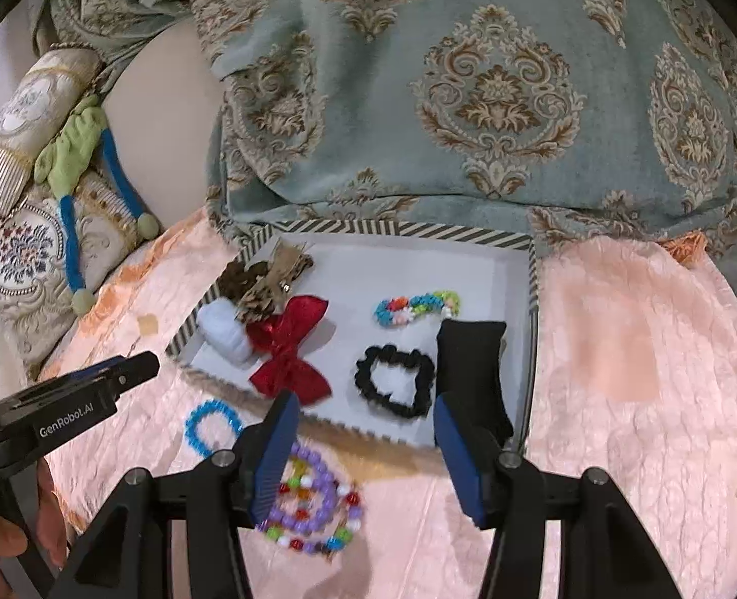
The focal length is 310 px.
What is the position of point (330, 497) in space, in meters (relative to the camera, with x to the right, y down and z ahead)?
(-0.025, 0.129, 0.173)

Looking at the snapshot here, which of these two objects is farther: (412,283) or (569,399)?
(412,283)

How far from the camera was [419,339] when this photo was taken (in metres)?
0.263

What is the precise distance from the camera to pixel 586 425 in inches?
6.84

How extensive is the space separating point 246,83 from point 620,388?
1.871 feet

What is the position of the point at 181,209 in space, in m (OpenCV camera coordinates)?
(-0.461, -0.230, 0.648)

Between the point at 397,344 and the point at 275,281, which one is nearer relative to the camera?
the point at 397,344

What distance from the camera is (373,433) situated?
0.178 meters

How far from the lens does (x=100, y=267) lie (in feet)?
1.813

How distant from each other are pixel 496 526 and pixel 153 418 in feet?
1.055

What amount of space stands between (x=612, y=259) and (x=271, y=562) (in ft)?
1.352

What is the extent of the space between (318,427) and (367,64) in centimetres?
41.7

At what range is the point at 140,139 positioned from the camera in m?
0.529

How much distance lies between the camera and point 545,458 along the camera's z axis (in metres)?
0.168

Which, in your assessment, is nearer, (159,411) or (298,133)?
(159,411)

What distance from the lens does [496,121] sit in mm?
305

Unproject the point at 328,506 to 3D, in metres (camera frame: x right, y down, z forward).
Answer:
(-0.026, 0.134, 0.169)

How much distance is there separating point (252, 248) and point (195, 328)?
0.422 ft

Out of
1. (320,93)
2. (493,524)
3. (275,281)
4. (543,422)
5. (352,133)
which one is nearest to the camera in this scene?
(493,524)

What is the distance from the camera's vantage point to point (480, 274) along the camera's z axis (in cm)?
30.3

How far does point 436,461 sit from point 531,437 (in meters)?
0.071

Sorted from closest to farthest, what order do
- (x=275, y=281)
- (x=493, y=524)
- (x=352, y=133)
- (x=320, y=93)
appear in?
(x=493, y=524) < (x=275, y=281) < (x=320, y=93) < (x=352, y=133)

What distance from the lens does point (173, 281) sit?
423mm
